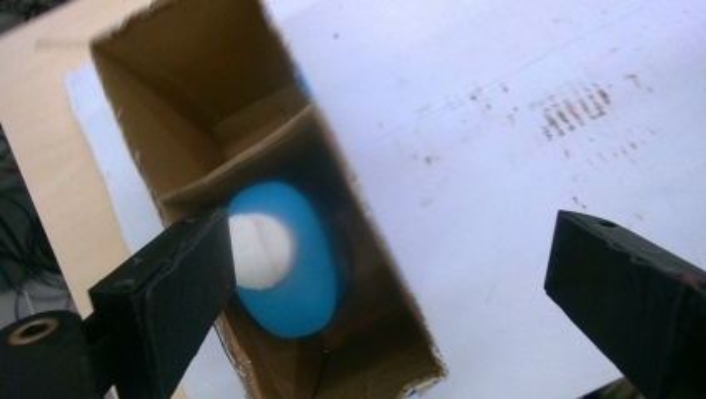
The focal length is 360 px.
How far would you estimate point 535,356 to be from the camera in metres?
0.330

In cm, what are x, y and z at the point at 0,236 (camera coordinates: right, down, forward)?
(-98.7, 10.3, 100.6)

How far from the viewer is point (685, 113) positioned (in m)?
0.342

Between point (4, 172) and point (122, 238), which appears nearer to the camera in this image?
point (122, 238)

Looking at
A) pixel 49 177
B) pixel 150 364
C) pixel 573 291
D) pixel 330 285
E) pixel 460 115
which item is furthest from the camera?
pixel 49 177

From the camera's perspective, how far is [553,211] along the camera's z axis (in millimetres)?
339

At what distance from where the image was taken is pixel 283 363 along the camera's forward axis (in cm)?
22.8

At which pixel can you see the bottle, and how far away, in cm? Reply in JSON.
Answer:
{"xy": [308, 278], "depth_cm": 17.6}

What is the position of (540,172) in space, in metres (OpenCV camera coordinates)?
(0.178, -0.027, 0.343)

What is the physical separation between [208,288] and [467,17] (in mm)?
371

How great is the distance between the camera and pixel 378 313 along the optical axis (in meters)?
0.338

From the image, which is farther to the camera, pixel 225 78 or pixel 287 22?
pixel 287 22

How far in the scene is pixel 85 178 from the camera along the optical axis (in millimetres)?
382

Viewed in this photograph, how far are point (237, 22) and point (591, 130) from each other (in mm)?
327

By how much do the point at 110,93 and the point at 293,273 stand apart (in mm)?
140

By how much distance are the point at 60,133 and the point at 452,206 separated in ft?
1.375

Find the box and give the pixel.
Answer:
[358,213]

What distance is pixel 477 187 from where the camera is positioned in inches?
13.56

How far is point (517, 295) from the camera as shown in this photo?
335 mm
